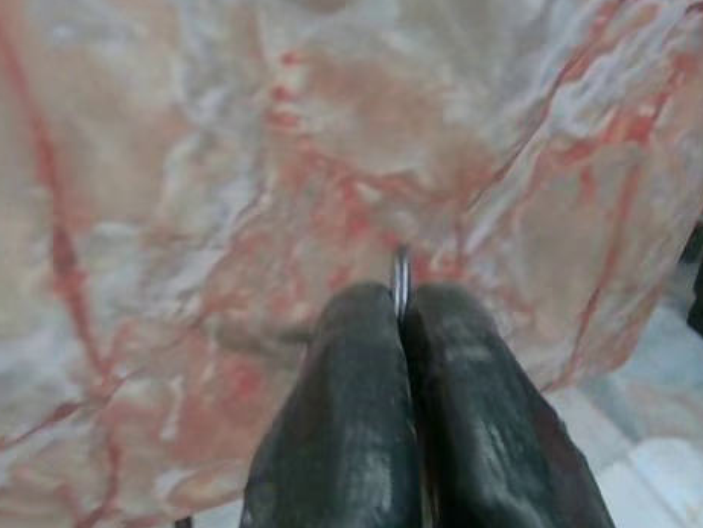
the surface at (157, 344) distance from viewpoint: 18.6 in
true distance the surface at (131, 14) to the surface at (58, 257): 6.3 in
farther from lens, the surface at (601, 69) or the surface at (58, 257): The surface at (601, 69)
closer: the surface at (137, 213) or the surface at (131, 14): The surface at (131, 14)
